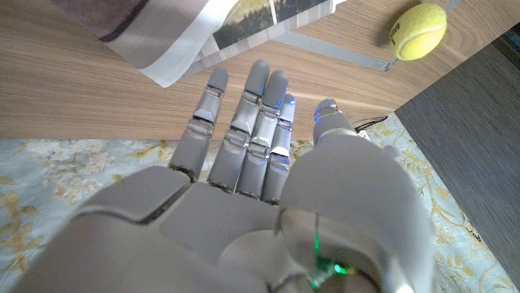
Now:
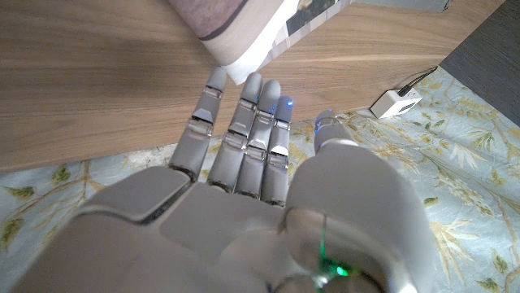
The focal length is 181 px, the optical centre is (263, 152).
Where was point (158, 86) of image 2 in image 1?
[55, 80]
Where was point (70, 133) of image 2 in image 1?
out of view
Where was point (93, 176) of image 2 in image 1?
out of view
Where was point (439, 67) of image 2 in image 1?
[393, 116]
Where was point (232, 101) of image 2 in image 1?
[159, 109]
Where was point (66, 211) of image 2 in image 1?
out of view
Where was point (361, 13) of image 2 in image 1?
[298, 56]
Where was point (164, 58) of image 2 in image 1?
[56, 52]
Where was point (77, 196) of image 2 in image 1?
out of view
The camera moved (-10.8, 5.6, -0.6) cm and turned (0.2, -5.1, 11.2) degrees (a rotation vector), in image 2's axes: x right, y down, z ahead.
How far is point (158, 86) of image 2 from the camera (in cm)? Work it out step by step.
Same point in image 1: (55, 80)
Lens distortion: small
Corrected for the turn = (55, 80) rotated by (-0.2, 5.1, -11.2) degrees = (80, 124)
Shift in x = 80 - 158 = -78 px
Pixels from centre = 80 - 263 = -183 px
Depth = (focal length × move right - pixels from centre × move ahead) / shift = (181 × (-10.8) - (-183) × (-0.6)) / (-78) = (-1954.8 - 109.8) / (-78) = -2064.6 / (-78) = 26.5 cm
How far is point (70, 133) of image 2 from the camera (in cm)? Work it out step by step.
Same point in image 1: out of view, so can't triangulate
Depth ≈ 27.2 cm
